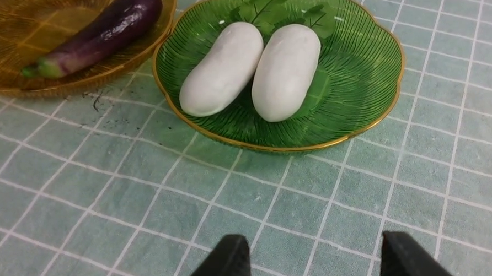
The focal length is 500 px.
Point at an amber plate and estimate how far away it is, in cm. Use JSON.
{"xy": [21, 5], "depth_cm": 59.2}
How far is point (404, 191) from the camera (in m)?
0.455
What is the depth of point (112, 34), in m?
0.530
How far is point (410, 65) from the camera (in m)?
0.571
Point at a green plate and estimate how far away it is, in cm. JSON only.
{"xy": [354, 90], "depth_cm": 53.7}
